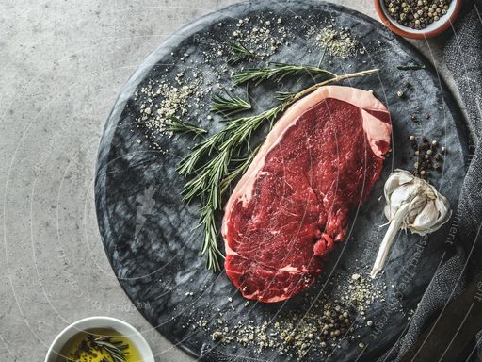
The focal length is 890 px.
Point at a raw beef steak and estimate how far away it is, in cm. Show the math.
Pixel: (303, 191)
Edges: (243, 293), (363, 91)
Size in the image = √((363 - 243)² + (293 - 91)²) = 235 px
Real size ≈ 20.5 cm
Depth = focal length × real size / size in the image = 890 × 20.5 / 235 = 77.6 cm
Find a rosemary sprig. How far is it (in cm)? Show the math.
Pixel: (234, 159)
Edges: (200, 252), (312, 67)
Size in the image = √((312 - 200)² + (252 - 67)²) = 216 px
Real size ≈ 18.9 cm
Depth = focal length × real size / size in the image = 890 × 18.9 / 216 = 77.9 cm
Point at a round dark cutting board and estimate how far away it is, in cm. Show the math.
Pixel: (171, 224)
Edges: (118, 275), (437, 74)
Size in the image = √((437 - 118)² + (275 - 74)²) = 377 px
Real size ≈ 33.4 cm
Depth = focal length × real size / size in the image = 890 × 33.4 / 377 = 78.8 cm
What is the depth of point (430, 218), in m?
0.759
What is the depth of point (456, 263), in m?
0.761
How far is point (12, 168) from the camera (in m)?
0.802
